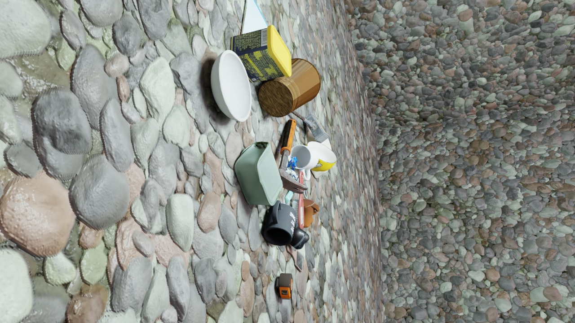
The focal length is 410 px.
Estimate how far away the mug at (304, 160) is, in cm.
128.0
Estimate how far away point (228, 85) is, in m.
0.845
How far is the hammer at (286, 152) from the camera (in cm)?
115.9
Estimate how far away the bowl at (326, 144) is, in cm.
153.8
